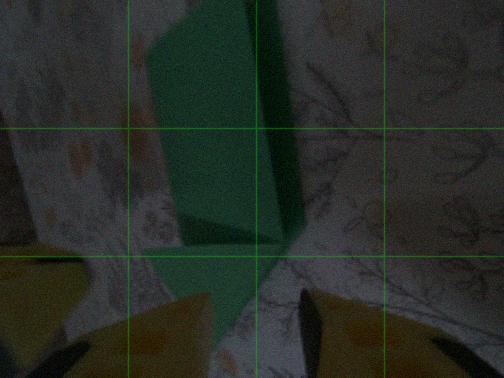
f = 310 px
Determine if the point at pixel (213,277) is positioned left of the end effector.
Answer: yes
